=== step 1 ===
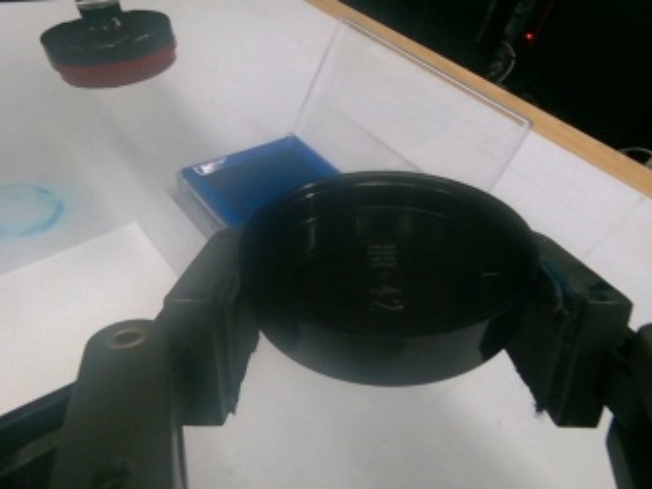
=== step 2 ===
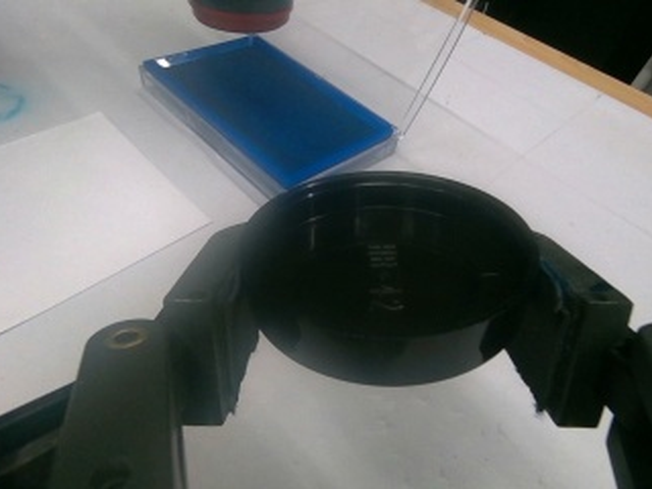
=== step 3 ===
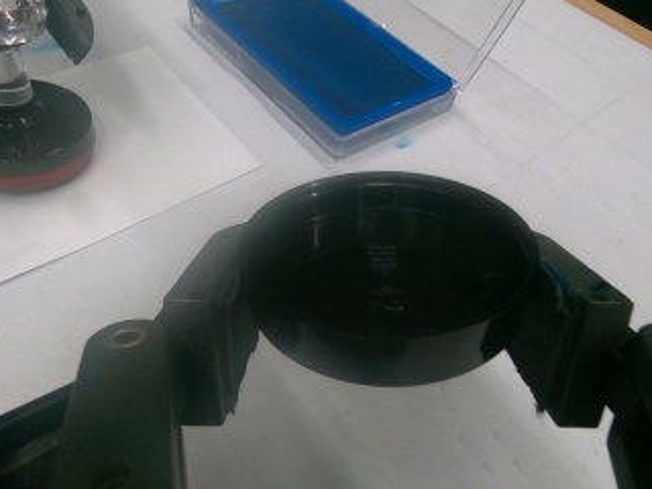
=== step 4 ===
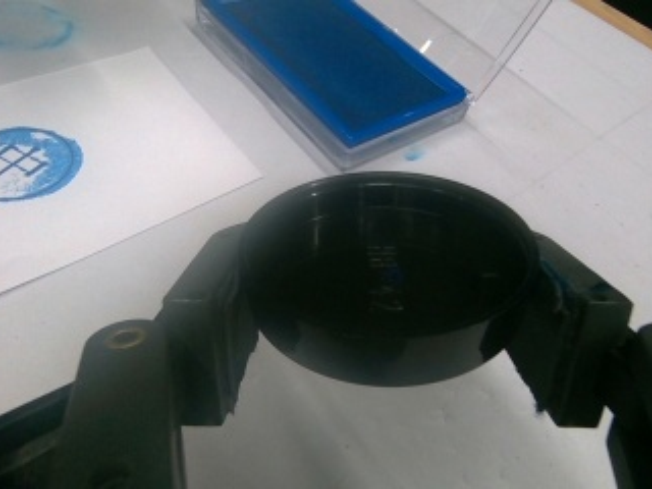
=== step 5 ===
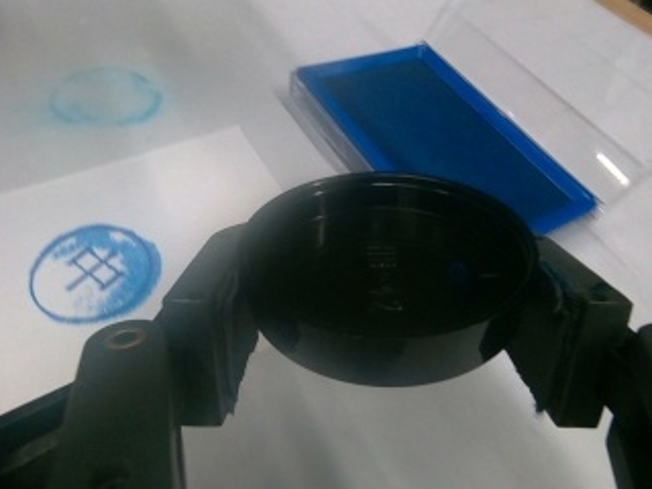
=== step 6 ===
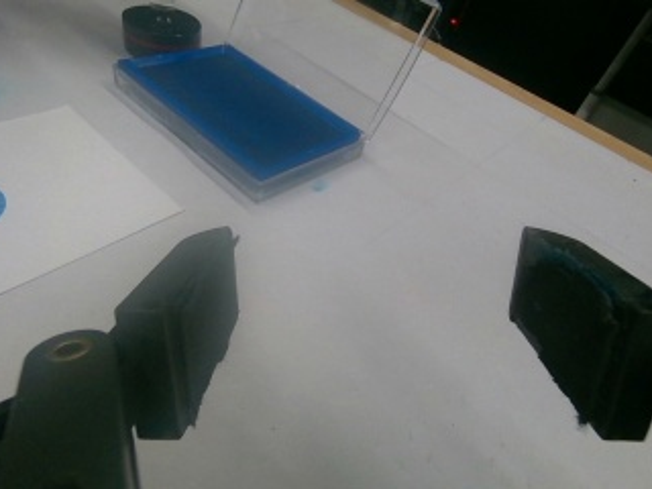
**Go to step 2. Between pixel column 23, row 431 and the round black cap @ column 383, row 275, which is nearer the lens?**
pixel column 23, row 431

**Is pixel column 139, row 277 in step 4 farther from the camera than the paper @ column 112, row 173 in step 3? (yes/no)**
No

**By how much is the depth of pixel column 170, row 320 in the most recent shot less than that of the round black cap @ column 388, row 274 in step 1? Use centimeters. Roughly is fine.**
4

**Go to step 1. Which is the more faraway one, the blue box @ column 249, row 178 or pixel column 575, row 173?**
pixel column 575, row 173

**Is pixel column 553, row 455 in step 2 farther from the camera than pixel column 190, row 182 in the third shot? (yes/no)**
No

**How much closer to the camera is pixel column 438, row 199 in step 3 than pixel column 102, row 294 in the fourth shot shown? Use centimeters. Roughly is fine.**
4

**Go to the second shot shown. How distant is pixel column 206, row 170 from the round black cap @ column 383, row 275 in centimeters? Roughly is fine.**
15

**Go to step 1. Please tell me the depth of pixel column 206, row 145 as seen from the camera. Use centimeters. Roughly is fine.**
31

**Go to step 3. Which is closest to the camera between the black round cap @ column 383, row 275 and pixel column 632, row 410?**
pixel column 632, row 410

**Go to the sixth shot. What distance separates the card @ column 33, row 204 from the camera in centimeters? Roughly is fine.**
20

